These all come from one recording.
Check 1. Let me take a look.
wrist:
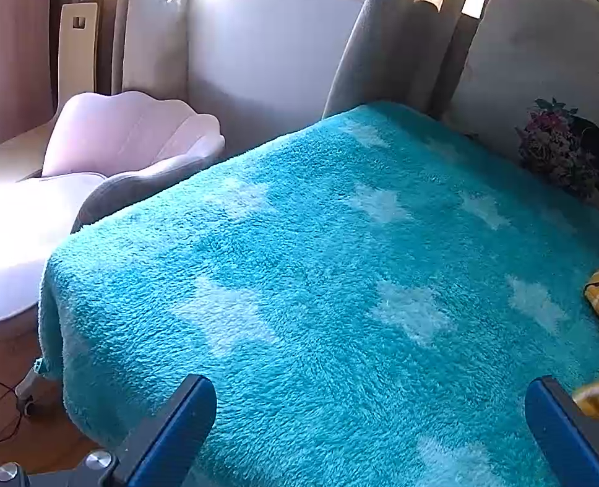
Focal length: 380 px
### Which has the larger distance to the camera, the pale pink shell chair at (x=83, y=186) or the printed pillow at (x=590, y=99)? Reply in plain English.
Farther: the pale pink shell chair

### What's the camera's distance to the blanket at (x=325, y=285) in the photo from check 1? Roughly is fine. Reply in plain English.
I'd estimate 23 centimeters.

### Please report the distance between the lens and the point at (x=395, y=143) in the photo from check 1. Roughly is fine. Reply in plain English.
The point at (x=395, y=143) in the photo from check 1 sits about 40 centimeters away.

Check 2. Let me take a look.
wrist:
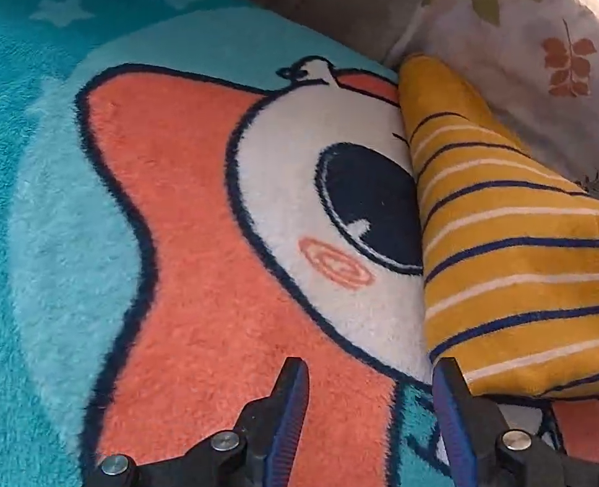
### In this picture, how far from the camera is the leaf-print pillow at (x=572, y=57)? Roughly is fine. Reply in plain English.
It's 28 centimeters away.

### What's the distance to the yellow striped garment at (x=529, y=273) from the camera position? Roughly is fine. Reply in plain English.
Approximately 17 centimeters.

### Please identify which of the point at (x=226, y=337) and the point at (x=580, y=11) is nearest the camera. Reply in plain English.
Closer: the point at (x=226, y=337)

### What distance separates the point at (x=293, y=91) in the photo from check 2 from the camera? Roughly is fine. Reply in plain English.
26 centimeters or so.

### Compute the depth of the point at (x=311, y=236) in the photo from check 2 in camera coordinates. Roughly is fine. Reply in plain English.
It's about 20 centimeters away.

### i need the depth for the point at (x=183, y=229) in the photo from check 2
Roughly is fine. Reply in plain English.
I'd say 18 centimeters.

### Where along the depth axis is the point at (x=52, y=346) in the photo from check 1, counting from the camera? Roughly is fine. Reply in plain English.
It's 25 centimeters away.

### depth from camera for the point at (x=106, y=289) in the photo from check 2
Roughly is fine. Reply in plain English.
The depth is 15 centimeters.

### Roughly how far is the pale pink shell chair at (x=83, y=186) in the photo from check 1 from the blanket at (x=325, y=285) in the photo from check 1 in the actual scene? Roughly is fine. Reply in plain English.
Estimated: 77 centimeters.

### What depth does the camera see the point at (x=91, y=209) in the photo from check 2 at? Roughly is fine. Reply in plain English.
That's 16 centimeters.

